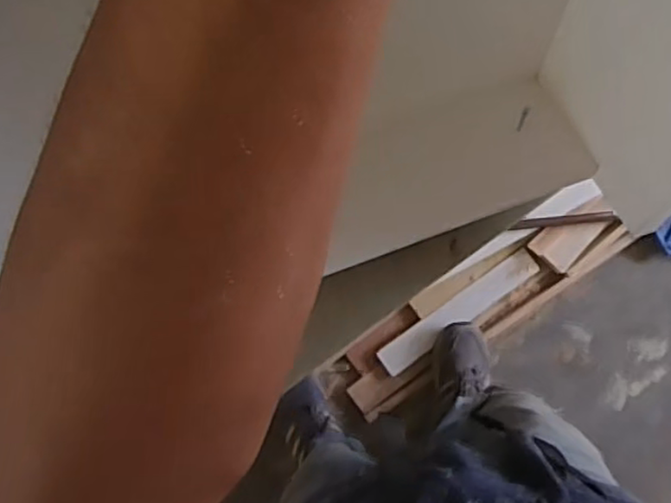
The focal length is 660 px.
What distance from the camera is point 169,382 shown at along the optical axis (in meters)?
0.140

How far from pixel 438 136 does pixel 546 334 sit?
33.02 inches

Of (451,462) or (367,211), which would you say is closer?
(451,462)

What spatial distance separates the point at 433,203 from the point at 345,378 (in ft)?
2.393

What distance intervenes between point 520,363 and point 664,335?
0.952 ft

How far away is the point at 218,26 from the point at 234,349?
0.240 feet

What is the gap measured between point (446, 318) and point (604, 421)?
368mm

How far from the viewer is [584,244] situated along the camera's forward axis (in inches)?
53.06

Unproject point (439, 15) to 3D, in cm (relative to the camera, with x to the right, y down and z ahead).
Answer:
(9.6, -22.0, 61.4)

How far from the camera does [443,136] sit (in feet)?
2.147

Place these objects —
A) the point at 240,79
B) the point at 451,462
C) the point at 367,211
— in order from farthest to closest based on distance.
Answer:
1. the point at 367,211
2. the point at 451,462
3. the point at 240,79

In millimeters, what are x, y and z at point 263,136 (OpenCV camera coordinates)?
(-13, -21, 116)

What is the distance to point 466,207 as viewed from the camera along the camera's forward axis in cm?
66.7

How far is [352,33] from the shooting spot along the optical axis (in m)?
0.111

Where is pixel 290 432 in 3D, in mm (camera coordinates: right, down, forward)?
(-87, 342, 1264)

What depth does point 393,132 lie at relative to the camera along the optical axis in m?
0.651

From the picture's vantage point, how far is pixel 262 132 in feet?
0.377

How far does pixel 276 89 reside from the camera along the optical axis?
109 millimetres

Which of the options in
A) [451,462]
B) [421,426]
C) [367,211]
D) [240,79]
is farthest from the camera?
[421,426]

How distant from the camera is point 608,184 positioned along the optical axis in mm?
551

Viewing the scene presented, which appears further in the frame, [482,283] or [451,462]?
[482,283]

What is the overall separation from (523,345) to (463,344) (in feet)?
0.527

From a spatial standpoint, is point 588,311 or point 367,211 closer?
point 367,211
